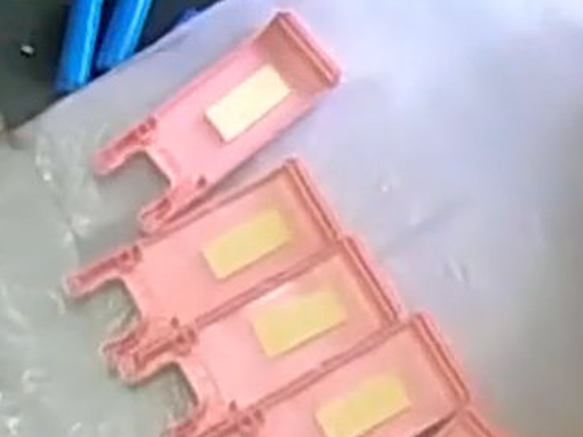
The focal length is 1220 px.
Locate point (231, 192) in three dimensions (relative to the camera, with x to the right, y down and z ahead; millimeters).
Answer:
(-24, -10, 485)

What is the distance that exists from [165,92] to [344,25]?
8.2 cm

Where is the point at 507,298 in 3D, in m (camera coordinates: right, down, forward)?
(0.084, 0.031, 0.484)

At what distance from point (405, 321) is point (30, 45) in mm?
197

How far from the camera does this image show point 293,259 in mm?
481

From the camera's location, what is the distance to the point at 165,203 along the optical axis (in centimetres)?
47.7

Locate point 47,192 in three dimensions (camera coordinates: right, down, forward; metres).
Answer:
(-0.096, -0.010, 0.475)

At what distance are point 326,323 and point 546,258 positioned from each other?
0.094 m

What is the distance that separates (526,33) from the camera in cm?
52.4

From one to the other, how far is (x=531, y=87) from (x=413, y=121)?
0.181ft

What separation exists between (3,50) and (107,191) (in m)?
0.090

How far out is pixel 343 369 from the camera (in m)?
0.469

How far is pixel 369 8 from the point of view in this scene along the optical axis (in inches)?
20.20

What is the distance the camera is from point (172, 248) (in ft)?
1.569

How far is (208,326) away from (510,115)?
0.514ft

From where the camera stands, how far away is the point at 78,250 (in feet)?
1.547

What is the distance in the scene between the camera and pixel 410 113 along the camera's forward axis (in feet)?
1.666

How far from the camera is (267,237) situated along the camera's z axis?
0.483 metres
